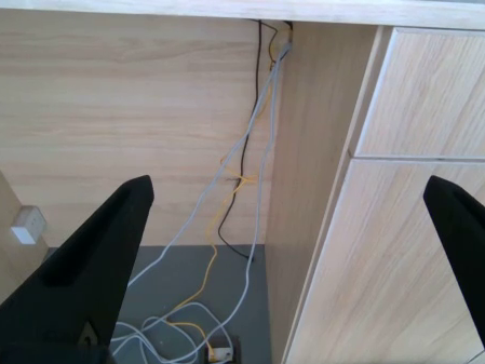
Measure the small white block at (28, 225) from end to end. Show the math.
Physical span ≈ 10.8 cm
Edges: (20, 241), (38, 209)
Span in pixels = √((38 - 20)² + (241 - 209)²) = 37 px
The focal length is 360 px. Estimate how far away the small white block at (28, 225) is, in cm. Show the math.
Distance from the camera = focal length · physical span / span in pixels = 360 · 10.8 / 37 = 105.1 cm
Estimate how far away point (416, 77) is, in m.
0.306
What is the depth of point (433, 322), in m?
0.667
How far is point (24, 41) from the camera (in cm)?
74.7
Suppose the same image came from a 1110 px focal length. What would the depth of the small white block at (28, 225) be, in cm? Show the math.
Distance from the camera = focal length · physical span / span in pixels = 1110 · 10.8 / 37 = 324.0 cm
